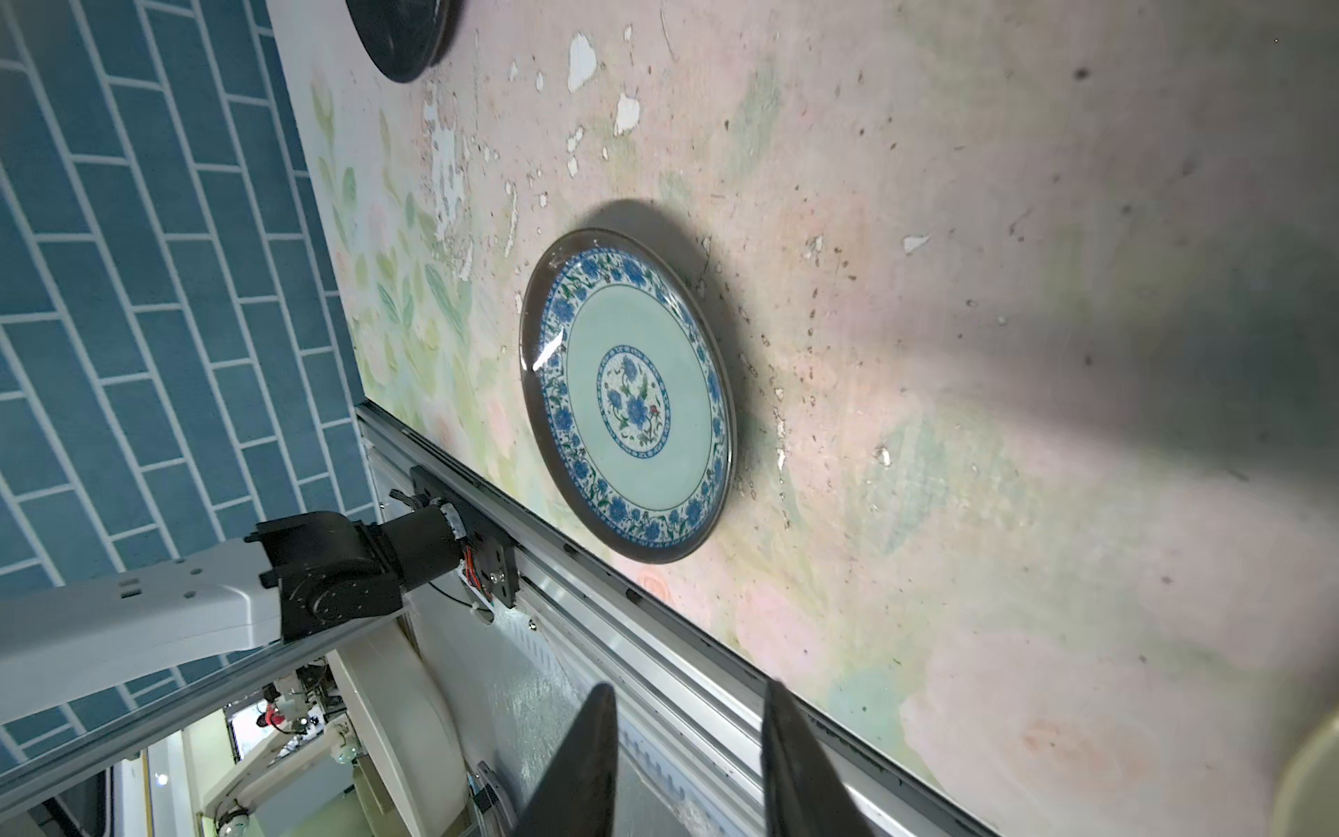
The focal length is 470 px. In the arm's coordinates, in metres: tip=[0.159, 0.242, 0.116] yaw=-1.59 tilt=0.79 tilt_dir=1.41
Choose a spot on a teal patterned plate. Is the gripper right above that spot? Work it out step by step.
Teal patterned plate: pixel (630, 408)
Where the gripper would land: (882, 511)
Error right in the picture ≈ -0.122 m
Error up in the picture ≈ 0.009 m
Picture right, in the arm's axes = (cos(yaw), sin(yaw)) = (cos(-1.59), sin(-1.59)) = (-0.019, -1.000)
Picture up, in the arm's axes = (-sin(yaw), cos(yaw)) = (1.000, -0.019)
Move = error right * picture right + error up * picture up = -0.122 * (-0.019, -1.000) + 0.009 * (1.000, -0.019) = (0.011, 0.122) m
Goal = tip + move = (0.159, 0.242) + (0.011, 0.122) = (0.170, 0.364) m
Distance to move = sqrt(0.011^2 + 0.122^2) = 0.122 m
Lined up (within 0.02 m)? 0.122 >= 0.02, so no
